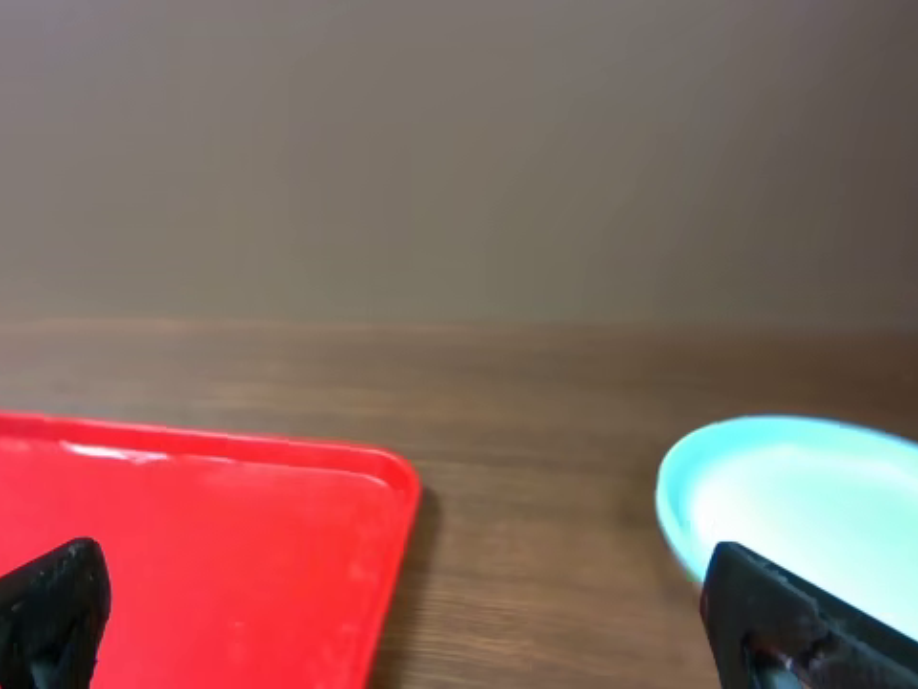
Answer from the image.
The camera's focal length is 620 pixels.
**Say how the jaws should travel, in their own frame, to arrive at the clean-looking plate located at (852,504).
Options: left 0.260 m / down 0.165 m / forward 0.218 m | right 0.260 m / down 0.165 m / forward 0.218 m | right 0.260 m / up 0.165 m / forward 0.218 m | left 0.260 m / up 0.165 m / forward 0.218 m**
right 0.260 m / down 0.165 m / forward 0.218 m

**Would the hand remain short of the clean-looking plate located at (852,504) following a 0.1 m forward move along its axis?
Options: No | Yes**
Yes

